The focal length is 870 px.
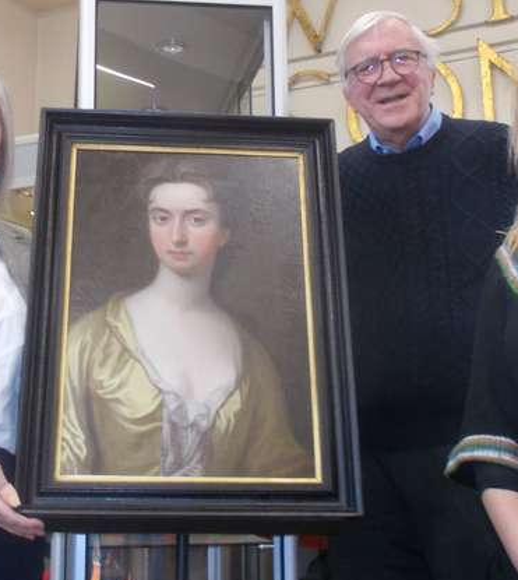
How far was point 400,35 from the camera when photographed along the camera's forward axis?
5.24 ft

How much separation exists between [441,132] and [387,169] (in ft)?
0.40

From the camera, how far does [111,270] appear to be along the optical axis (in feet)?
3.55

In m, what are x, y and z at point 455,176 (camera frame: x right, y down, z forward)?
(0.35, -0.20, 1.57)

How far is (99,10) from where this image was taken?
5.99 ft

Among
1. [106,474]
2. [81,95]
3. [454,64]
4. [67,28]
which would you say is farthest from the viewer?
[67,28]

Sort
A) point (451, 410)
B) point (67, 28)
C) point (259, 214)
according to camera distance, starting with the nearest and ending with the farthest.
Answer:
point (259, 214)
point (451, 410)
point (67, 28)

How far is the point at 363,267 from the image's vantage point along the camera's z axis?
1554 millimetres

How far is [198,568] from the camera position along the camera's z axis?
1735 millimetres

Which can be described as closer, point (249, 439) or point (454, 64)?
point (249, 439)

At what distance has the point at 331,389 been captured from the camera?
1049mm

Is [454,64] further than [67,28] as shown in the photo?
No

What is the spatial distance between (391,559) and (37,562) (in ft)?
1.96

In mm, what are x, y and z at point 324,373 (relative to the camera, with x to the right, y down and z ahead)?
(80, 103, 1060)

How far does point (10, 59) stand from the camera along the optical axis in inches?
195

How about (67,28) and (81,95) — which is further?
(67,28)

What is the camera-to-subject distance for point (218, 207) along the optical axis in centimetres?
114

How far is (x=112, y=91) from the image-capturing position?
1.83 meters

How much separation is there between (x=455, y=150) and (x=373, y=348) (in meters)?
0.40

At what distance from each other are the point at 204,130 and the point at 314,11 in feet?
12.0

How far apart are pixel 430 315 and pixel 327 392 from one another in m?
0.48

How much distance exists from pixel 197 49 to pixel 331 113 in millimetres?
2594

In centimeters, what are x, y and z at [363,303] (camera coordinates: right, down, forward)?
(18, 3, 153)
